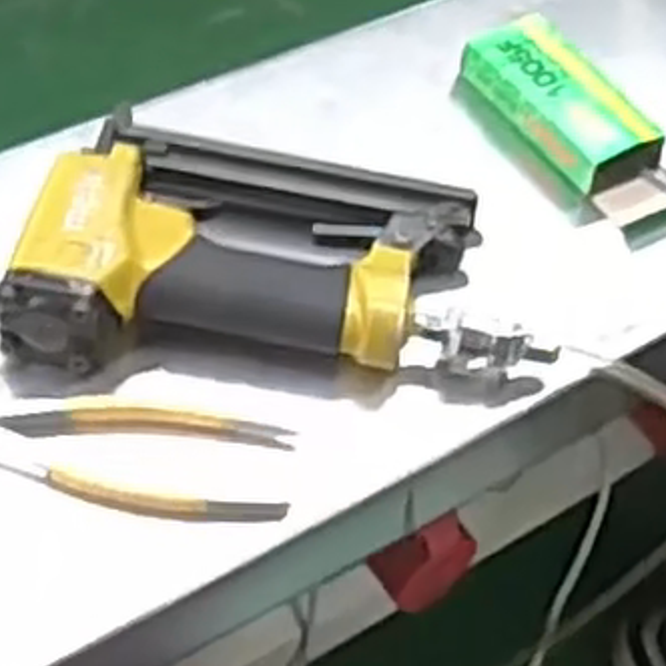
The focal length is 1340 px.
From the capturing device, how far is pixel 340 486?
1.801 ft

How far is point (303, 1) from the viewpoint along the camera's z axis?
79.7 centimetres

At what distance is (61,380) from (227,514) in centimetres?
9.5

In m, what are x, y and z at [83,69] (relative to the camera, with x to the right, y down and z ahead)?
(-0.140, -0.148, 0.743)

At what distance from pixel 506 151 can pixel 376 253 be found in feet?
0.437

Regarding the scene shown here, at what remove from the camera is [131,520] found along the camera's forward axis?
1.780 feet

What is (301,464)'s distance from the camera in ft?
1.831

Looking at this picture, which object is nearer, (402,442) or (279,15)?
(402,442)

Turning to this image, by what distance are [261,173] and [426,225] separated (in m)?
0.081

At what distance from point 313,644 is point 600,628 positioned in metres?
0.404

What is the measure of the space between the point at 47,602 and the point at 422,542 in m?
0.403

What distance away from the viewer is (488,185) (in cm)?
68.4

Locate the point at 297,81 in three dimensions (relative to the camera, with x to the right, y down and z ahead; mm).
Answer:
(-18, -132, 696)

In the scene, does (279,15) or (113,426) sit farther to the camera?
(279,15)

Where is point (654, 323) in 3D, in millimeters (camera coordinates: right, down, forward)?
(150, -5, 634)

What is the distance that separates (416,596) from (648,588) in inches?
17.07

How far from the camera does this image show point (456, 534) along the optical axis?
2.918ft

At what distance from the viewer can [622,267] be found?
0.661 meters

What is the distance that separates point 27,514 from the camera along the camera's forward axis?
543 mm

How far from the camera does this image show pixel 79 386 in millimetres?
574

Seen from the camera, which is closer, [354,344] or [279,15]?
[354,344]
